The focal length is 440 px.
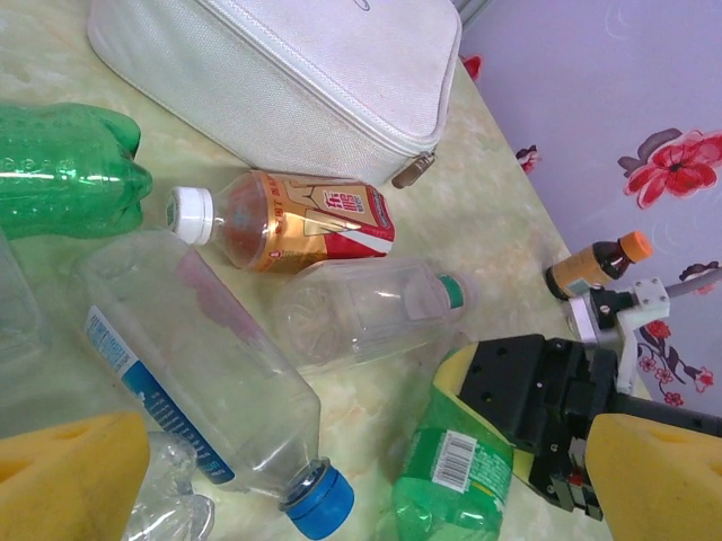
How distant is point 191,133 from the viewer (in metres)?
0.297

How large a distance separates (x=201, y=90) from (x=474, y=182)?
0.318 metres

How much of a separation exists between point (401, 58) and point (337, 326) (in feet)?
0.686

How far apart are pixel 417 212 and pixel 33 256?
29.3cm

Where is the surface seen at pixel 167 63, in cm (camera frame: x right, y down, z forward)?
(-11.8, -12.6, 26.8)

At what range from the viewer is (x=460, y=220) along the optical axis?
44.7 cm

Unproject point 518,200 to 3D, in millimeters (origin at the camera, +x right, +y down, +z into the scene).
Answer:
(194, -86, 544)

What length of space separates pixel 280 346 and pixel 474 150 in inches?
14.86

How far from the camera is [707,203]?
0.511 metres

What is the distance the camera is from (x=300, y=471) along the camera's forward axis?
0.661ft

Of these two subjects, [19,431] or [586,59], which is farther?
[586,59]

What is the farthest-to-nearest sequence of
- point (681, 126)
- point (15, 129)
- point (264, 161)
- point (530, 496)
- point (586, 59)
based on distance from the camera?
point (586, 59), point (681, 126), point (530, 496), point (264, 161), point (15, 129)

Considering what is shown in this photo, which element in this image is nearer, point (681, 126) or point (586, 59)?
point (681, 126)

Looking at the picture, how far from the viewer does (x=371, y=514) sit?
254mm

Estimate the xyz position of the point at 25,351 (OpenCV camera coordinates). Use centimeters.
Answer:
(-11.9, 2.9, 15.6)

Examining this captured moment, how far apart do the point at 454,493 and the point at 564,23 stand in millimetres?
616

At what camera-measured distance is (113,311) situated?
175 millimetres

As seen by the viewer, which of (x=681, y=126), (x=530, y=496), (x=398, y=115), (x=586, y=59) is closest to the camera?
(x=398, y=115)

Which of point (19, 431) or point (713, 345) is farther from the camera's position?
point (713, 345)

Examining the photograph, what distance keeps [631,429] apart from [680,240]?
1.883 ft

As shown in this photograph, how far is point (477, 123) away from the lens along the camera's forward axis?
1.877 ft

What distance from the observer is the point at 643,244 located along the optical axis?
44.0 centimetres

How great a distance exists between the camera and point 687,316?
0.542m
